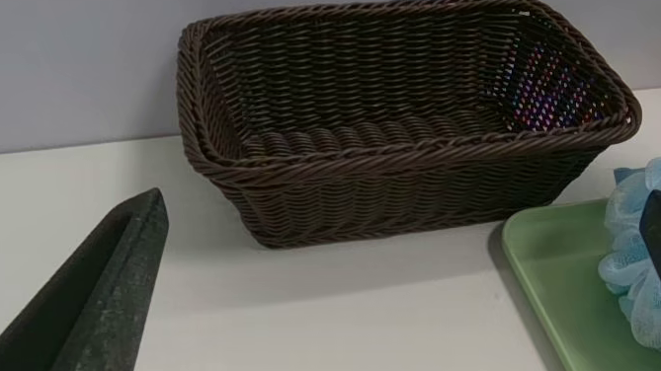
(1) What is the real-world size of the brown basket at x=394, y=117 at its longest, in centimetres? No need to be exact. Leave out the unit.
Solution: 29
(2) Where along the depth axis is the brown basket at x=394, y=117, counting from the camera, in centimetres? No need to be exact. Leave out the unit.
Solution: 56
